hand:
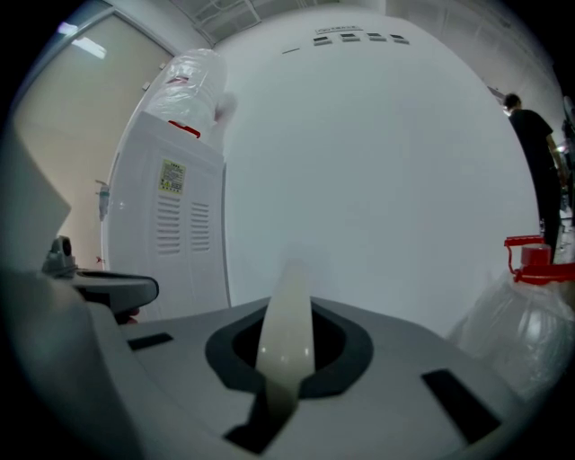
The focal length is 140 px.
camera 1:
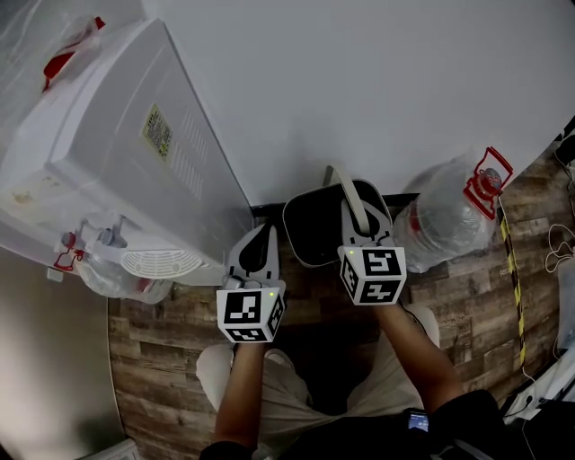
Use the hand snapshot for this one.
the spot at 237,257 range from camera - 36 centimeters.
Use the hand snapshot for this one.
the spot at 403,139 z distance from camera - 23 centimeters.
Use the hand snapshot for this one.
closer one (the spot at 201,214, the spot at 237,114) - The spot at 201,214.
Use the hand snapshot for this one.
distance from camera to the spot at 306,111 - 31 centimeters.
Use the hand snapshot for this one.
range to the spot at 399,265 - 23 centimeters.
